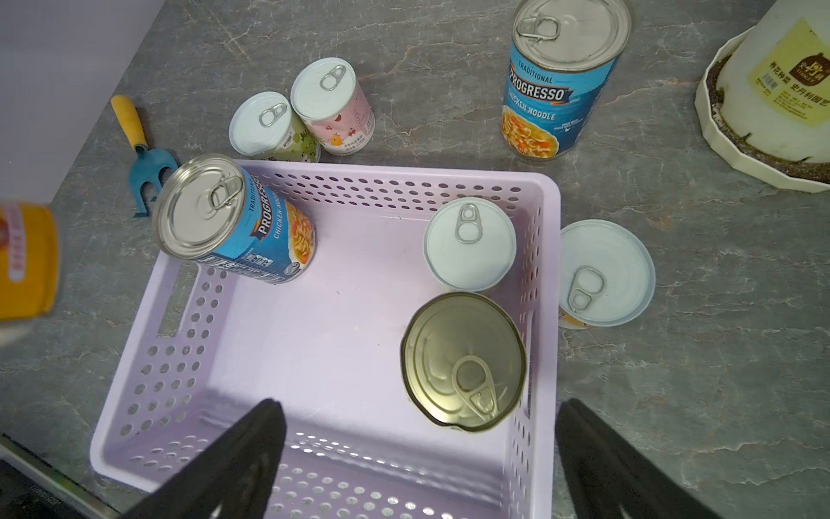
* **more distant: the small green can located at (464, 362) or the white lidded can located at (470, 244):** the white lidded can
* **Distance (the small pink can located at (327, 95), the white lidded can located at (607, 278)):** 30.4 cm
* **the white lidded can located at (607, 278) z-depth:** 21.4 cm
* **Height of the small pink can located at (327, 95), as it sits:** 6.2 cm
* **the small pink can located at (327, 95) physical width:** 6.8 cm
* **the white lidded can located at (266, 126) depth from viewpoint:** 30.9 cm
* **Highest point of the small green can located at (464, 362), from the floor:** 10.7 cm
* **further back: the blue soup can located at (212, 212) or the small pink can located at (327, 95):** the small pink can
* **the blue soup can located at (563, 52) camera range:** 21.3 cm
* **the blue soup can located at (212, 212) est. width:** 7.6 cm
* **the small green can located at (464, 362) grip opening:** 7.3 cm
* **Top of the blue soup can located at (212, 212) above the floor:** 11.6 cm
